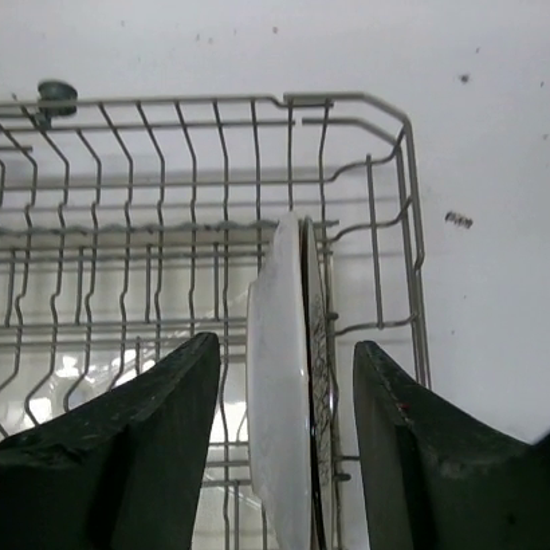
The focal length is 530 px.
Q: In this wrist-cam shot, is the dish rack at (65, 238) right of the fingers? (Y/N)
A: N
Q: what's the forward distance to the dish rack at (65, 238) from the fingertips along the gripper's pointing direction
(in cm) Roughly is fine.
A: 25 centimetres
